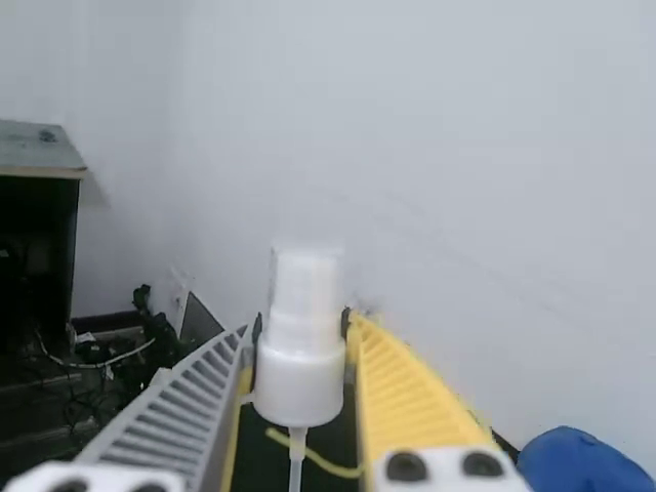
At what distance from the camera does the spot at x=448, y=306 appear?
roughly 768 mm
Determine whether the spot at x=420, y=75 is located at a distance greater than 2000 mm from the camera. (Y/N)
N
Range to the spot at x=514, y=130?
roughly 657 mm
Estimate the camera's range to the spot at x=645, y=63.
roughly 528 mm
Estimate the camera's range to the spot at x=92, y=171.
roughly 1716 mm
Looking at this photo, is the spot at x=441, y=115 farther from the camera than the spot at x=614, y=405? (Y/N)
Y
